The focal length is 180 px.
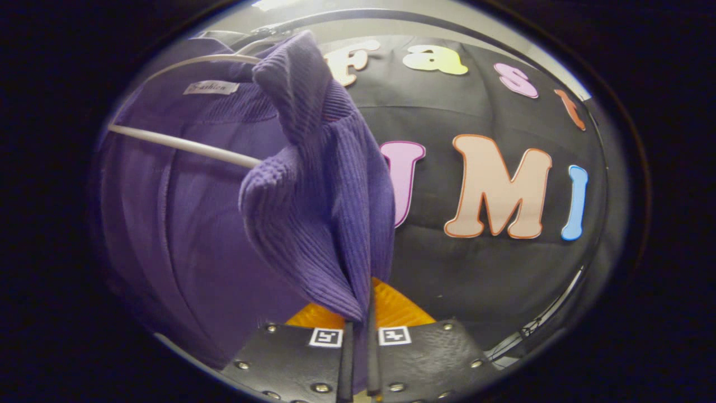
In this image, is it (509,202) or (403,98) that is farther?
(403,98)

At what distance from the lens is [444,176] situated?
41.6 centimetres

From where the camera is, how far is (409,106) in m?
0.43

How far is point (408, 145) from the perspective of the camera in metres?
0.44

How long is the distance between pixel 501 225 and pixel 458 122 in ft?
1.12

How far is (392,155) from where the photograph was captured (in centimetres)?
46.3

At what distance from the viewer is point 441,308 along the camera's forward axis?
407 mm

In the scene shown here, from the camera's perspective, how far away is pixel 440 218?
0.43 metres

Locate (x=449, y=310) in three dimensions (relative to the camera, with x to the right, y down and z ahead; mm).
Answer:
(269, 355, 400)

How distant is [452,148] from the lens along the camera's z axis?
399 mm

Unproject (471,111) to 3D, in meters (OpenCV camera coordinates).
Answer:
(0.322, -0.310, 0.369)

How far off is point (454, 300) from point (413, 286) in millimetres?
145

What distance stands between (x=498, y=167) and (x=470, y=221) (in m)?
0.18

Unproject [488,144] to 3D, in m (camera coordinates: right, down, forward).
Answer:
(0.329, -0.180, 0.344)

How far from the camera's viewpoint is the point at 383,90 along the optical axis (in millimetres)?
460

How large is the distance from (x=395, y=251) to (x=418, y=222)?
0.350 feet

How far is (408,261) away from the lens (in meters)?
0.45

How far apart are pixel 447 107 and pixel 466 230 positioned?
0.40 meters

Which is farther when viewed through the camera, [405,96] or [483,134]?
[405,96]

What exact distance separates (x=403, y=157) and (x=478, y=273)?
0.43m

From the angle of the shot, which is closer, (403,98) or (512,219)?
(512,219)
